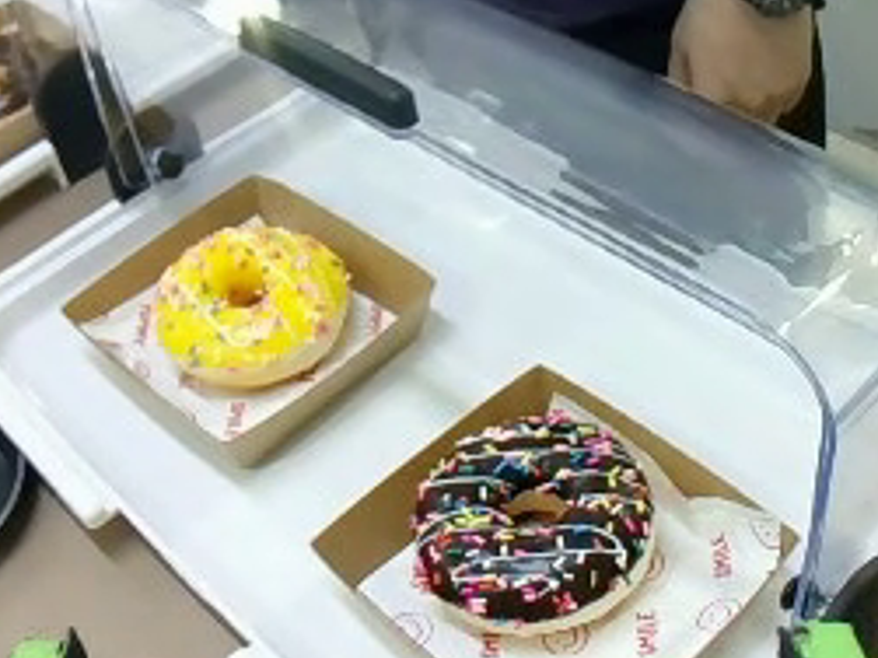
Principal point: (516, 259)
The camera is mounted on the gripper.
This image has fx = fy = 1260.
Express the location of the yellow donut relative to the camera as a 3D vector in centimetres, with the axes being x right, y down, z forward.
(-12.7, 2.0, 60.4)
